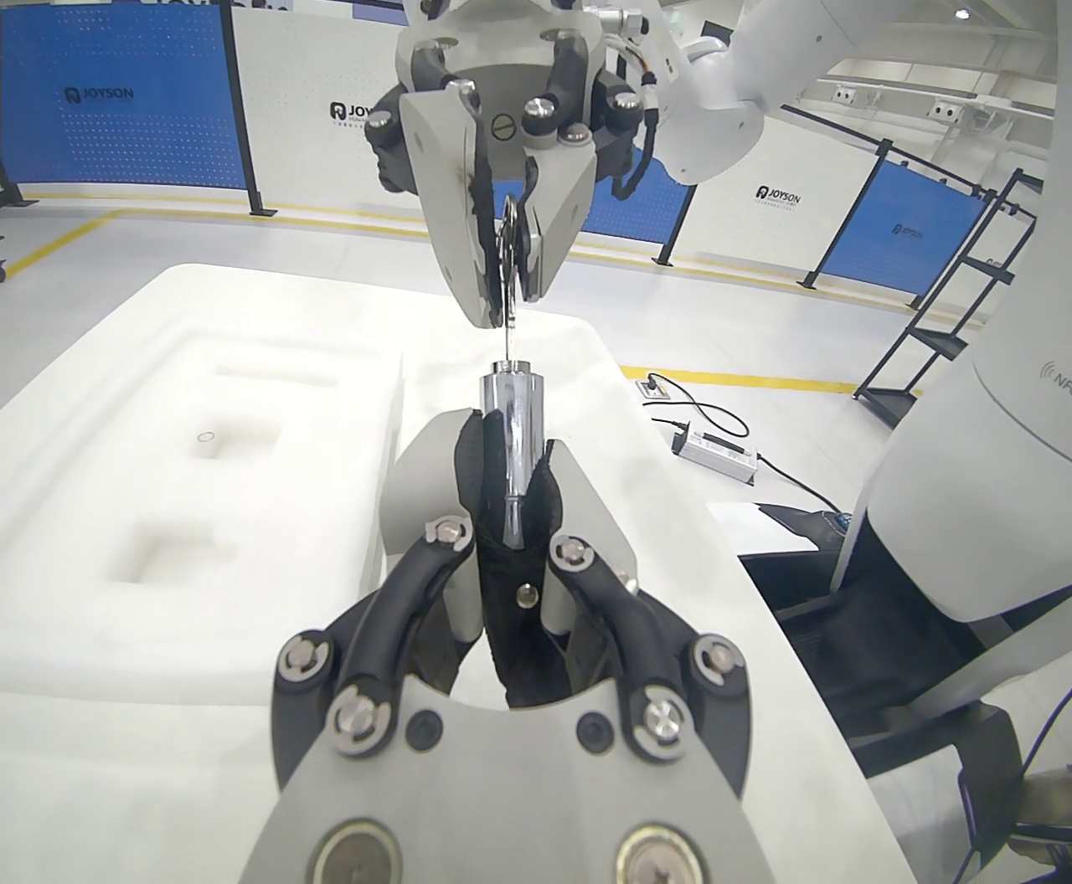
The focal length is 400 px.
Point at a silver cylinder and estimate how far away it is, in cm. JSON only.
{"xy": [512, 391], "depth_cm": 11.3}
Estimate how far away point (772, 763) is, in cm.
21.5
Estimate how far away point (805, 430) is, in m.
1.74
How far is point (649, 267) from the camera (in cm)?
299.6
